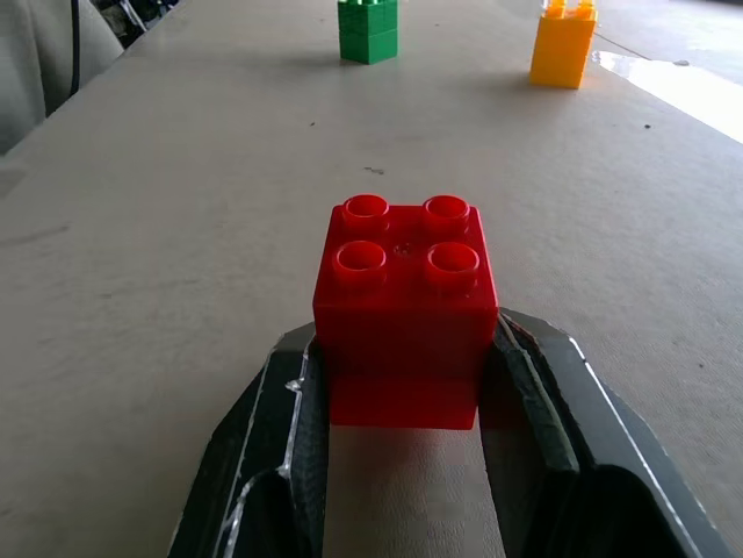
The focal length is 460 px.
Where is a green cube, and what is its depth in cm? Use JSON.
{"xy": [369, 29], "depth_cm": 29.6}
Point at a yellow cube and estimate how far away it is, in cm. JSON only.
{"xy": [562, 43], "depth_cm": 25.1}
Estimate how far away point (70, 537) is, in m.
0.09
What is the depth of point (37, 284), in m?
0.15
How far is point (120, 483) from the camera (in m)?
0.10
